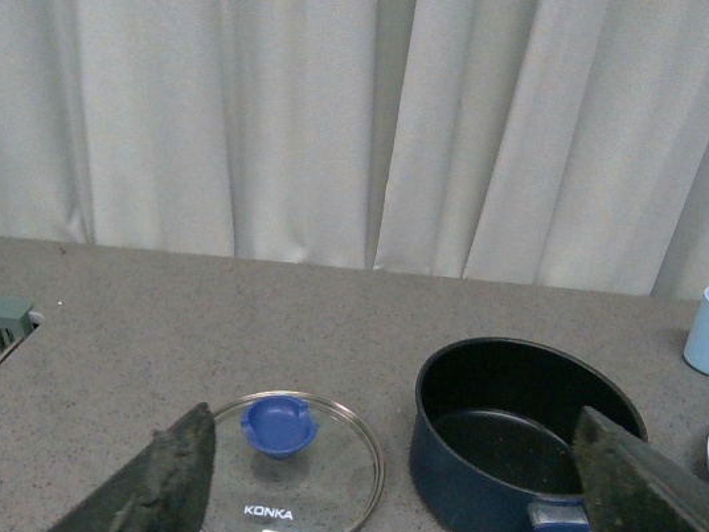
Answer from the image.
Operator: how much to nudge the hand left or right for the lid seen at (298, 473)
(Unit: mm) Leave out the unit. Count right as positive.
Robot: -45
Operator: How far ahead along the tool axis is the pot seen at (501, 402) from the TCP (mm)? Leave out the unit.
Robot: 313
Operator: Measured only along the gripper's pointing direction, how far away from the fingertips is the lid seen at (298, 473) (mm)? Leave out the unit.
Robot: 237
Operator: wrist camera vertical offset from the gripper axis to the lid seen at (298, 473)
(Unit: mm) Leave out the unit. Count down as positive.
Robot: +254
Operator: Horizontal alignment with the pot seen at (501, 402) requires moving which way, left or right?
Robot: right
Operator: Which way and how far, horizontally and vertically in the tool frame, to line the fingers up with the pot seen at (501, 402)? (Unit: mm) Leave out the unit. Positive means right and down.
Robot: (+141, +242)
